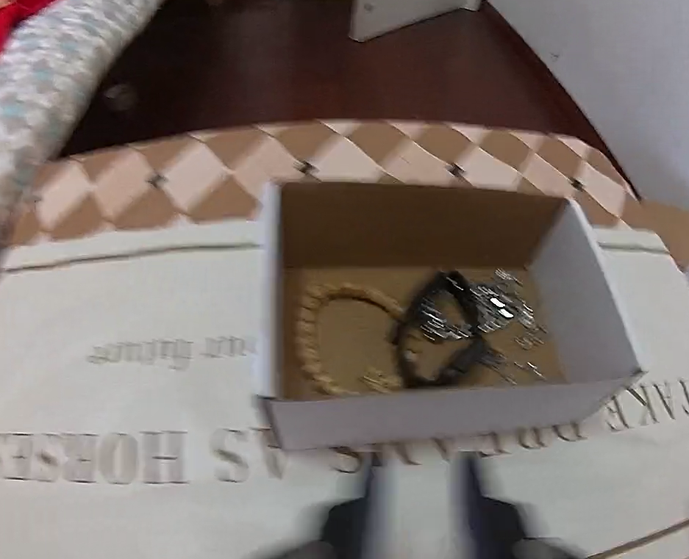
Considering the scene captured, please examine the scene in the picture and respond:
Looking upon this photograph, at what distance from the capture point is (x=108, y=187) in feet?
1.08

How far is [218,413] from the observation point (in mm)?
231

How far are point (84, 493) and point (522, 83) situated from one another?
1.67 metres

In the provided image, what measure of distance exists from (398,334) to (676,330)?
237 mm

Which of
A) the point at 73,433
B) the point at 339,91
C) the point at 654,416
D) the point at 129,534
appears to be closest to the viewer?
the point at 129,534

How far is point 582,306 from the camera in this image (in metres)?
0.24

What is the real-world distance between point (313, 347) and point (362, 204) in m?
0.08

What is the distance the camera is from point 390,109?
1209mm

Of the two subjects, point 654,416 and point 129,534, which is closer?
point 129,534

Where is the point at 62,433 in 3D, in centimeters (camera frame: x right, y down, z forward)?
(-16.8, 8.0, 21.5)

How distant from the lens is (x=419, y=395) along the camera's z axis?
0.17 m

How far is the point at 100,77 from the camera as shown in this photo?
1.888ft

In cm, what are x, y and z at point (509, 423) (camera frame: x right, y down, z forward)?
(8.6, 7.5, 21.7)

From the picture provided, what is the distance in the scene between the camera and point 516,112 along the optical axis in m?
1.29

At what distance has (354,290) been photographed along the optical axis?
27.6cm

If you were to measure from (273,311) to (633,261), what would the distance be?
0.986ft

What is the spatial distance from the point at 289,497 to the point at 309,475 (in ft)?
0.05

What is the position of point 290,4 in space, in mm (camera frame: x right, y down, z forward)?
(-283, -1224, 1724)

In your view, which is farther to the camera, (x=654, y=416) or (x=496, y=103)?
(x=496, y=103)

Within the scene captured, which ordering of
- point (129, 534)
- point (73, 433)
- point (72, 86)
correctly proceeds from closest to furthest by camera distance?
point (129, 534) → point (73, 433) → point (72, 86)

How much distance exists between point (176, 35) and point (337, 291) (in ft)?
5.61

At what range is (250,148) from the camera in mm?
361

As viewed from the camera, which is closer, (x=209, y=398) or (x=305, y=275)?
(x=209, y=398)
